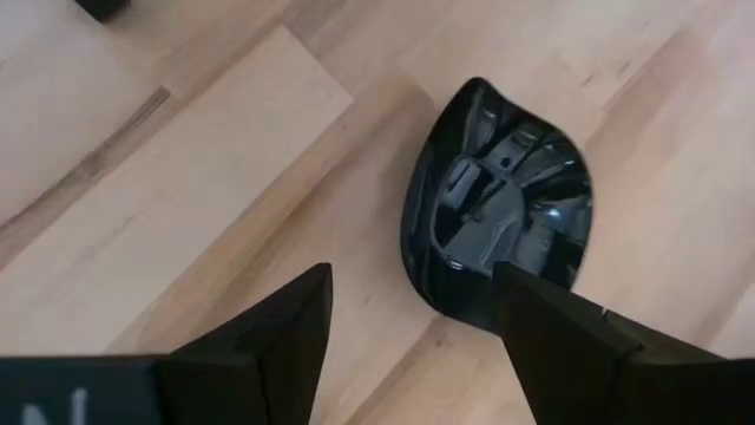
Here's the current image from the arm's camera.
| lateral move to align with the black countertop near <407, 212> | no black countertop in view |
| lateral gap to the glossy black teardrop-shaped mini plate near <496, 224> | 3.3 centimeters right |
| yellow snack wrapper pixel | yellow snack wrapper not visible |
